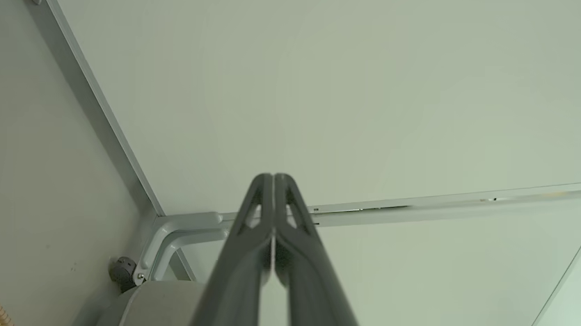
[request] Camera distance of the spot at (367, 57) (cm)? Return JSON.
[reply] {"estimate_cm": 62.1}
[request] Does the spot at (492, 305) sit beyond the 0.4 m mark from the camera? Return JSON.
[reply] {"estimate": true}
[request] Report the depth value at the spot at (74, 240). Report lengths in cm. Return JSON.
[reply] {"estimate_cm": 63.1}
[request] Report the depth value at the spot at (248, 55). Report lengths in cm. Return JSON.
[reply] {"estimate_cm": 61.4}
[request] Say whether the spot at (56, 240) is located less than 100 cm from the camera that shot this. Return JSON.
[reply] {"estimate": true}
